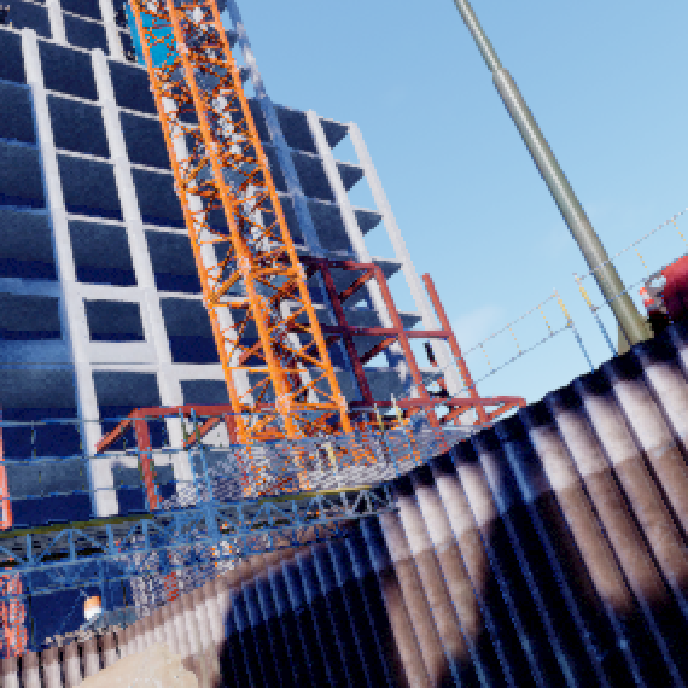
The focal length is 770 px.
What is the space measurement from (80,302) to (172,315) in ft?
20.0

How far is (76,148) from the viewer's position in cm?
4333

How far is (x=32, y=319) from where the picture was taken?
3571cm

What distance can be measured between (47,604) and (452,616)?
79.1 ft

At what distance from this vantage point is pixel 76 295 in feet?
112

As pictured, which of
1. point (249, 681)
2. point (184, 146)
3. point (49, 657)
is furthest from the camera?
point (184, 146)

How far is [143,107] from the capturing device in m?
47.5

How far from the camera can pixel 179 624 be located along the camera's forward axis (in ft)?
60.7

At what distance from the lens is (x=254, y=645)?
16.5m

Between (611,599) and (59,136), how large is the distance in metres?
40.0

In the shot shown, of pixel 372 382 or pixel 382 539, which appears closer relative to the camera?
pixel 382 539

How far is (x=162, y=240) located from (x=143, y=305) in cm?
535

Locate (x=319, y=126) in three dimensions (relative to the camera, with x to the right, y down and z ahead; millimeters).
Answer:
(-1782, -15423, 52852)

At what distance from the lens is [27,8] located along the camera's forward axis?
47.3 m

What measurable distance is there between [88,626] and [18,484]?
9420mm

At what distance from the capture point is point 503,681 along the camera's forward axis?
11971 millimetres

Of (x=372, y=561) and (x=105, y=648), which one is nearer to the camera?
(x=372, y=561)

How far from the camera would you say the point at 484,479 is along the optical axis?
12251 mm

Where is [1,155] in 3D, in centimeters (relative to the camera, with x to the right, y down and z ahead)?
(-1678, -930, 3641)

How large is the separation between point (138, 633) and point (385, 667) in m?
8.77

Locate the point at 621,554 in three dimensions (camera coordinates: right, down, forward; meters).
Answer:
(3.57, 2.65, 10.45)

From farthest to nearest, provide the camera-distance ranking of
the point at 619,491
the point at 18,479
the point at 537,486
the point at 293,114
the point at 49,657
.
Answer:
the point at 293,114, the point at 18,479, the point at 49,657, the point at 537,486, the point at 619,491
